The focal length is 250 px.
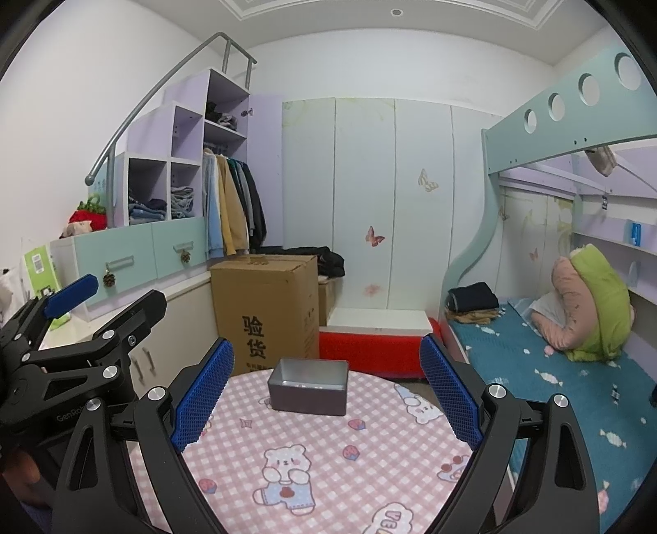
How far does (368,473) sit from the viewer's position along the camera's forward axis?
0.953ft

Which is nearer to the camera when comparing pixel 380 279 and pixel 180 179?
pixel 180 179

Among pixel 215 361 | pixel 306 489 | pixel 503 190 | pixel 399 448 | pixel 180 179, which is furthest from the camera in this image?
pixel 503 190

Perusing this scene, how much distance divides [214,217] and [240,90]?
1.00 meters

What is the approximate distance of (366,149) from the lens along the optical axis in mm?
1527

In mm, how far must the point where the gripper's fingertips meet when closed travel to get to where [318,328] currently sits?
1417

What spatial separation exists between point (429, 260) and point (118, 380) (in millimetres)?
1744

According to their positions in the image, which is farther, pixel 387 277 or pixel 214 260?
pixel 387 277

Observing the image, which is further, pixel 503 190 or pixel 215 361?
pixel 503 190

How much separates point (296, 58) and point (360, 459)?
226.1 cm

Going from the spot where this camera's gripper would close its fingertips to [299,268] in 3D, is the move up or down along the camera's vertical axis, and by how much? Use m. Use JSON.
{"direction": "up", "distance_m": 0.056}

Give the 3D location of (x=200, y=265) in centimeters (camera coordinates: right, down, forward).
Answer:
(-64.8, -4.4, 122.0)

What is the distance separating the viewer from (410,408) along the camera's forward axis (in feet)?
1.40

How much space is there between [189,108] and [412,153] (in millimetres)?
1369

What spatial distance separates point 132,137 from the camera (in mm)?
921

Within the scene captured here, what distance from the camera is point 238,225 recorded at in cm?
134.1

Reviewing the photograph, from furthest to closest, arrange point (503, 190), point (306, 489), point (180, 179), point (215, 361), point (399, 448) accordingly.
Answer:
point (503, 190) > point (180, 179) > point (399, 448) > point (306, 489) > point (215, 361)

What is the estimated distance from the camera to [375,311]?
173.2cm

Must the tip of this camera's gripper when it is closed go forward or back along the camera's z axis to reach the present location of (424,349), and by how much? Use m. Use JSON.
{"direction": "back", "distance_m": 0.021}

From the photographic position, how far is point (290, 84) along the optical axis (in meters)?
1.50

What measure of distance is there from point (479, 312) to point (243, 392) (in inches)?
55.26

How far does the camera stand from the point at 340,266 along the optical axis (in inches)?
63.40

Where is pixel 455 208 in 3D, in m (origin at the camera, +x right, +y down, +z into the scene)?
(0.870, -0.434, 1.490)

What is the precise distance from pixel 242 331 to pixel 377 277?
3.208 ft

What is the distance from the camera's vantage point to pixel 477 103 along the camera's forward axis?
4.130 ft

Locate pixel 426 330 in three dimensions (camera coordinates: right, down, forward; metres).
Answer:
(0.612, 0.342, 1.404)

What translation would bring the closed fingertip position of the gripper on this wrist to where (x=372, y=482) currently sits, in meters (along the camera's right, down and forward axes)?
(0.069, 0.269, 0.143)
